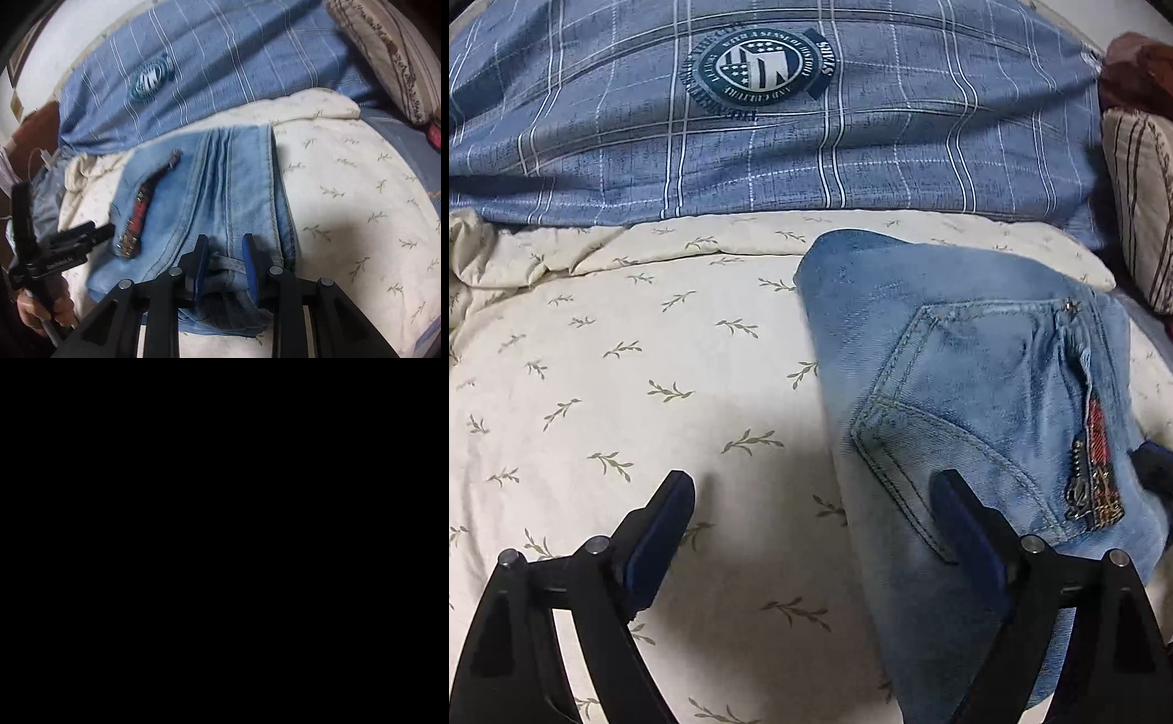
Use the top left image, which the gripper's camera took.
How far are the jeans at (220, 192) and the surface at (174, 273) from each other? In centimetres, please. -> 8.4 centimetres
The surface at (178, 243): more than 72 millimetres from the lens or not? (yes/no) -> Yes
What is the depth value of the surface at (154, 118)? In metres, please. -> 0.387 metres
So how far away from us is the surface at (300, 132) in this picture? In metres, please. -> 0.207 metres
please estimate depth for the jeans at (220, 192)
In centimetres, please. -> 14.5 centimetres
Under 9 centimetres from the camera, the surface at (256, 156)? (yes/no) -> No
